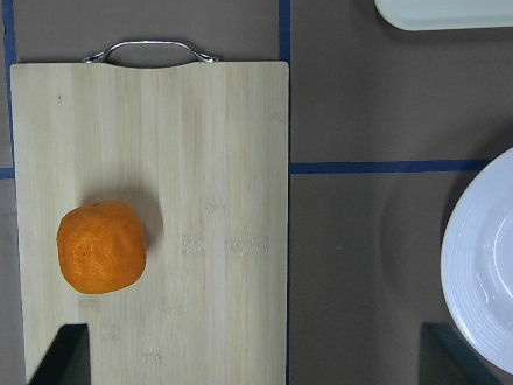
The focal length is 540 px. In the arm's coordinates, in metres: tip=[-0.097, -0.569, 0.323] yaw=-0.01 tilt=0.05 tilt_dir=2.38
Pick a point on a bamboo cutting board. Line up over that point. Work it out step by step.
Bamboo cutting board: at (185, 142)
Where the gripper would land: (238, 181)
Error right in the picture ≈ -0.046 m
Error up in the picture ≈ 0.035 m
Picture right, in the arm's axes = (cos(yaw), sin(yaw)) = (cos(-0.01), sin(-0.01)) = (1.000, -0.010)
Picture up, in the arm's axes = (-sin(yaw), cos(yaw)) = (0.010, 1.000)
Move = error right * picture right + error up * picture up = -0.046 * (1.000, -0.010) + 0.035 * (0.010, 1.000) = (-0.046, 0.035) m
Goal = tip + move = (-0.097, -0.569) + (-0.046, 0.035) = (-0.143, -0.534) m
Distance to move = sqrt((-0.046)^2 + 0.035^2) = 0.058 m
Lined up already (within 0.02 m)? 0.058 >= 0.02, so no
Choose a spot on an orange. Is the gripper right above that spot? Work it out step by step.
Orange: at (100, 235)
Where the gripper would land: (238, 181)
Error right in the picture ≈ -0.108 m
Error up in the picture ≈ -0.031 m
Picture right, in the arm's axes = (cos(yaw), sin(yaw)) = (cos(-0.01), sin(-0.01)) = (1.000, -0.010)
Picture up, in the arm's axes = (-sin(yaw), cos(yaw)) = (0.010, 1.000)
Move = error right * picture right + error up * picture up = -0.108 * (1.000, -0.010) + (-0.031) * (0.010, 1.000) = (-0.108, -0.030) m
Goal = tip + move = (-0.097, -0.569) + (-0.108, -0.030) = (-0.205, -0.599) m
Distance to move = sqrt((-0.108)^2 + (-0.030)^2) = 0.112 m
Lined up (within 0.02 m)? 0.112 >= 0.02, so no
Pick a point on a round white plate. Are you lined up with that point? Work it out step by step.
Round white plate: at (510, 253)
Where the gripper would land: (238, 181)
Error right in the picture ≈ 0.236 m
Error up in the picture ≈ -0.067 m
Picture right, in the arm's axes = (cos(yaw), sin(yaw)) = (cos(-0.01), sin(-0.01)) = (1.000, -0.010)
Picture up, in the arm's axes = (-sin(yaw), cos(yaw)) = (0.010, 1.000)
Move = error right * picture right + error up * picture up = 0.236 * (1.000, -0.010) + (-0.067) * (0.010, 1.000) = (0.235, -0.069) m
Goal = tip + move = (-0.097, -0.569) + (0.235, -0.069) = (0.138, -0.638) m
Distance to move = sqrt(0.235^2 + (-0.069)^2) = 0.245 m
Lined up (within 0.02 m)? 0.245 >= 0.02, so no
